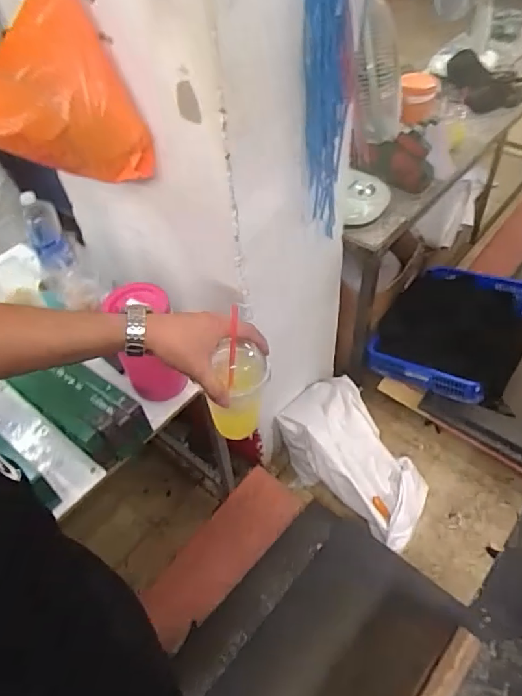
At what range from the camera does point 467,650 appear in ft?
1.831

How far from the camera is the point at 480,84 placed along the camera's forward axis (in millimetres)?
2124

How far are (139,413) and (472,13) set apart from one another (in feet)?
7.099

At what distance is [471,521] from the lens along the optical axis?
1757 millimetres

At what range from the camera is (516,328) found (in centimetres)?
190.0

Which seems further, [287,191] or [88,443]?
[287,191]

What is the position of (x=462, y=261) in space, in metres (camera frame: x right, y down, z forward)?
(1.014, -0.436, 2.610)

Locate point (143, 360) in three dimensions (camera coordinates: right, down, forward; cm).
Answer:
(-25.9, 2.7, 114.6)

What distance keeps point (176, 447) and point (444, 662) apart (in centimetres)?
149.5

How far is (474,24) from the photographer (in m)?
2.193

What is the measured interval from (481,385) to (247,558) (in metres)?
0.971

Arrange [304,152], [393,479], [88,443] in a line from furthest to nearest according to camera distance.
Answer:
[393,479], [304,152], [88,443]

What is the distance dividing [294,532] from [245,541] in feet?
0.538

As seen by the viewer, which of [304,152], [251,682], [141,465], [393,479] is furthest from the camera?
[141,465]

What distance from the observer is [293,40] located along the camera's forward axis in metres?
1.042

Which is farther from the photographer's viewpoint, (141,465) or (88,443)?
(141,465)

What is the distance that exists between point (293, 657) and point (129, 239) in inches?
50.11

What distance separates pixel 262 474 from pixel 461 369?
0.814m

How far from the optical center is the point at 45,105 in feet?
3.052

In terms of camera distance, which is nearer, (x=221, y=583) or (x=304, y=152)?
(x=304, y=152)

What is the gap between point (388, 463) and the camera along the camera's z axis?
172.9cm

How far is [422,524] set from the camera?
1769 mm

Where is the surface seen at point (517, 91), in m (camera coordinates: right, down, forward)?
(1.032, -1.030, 2.086)
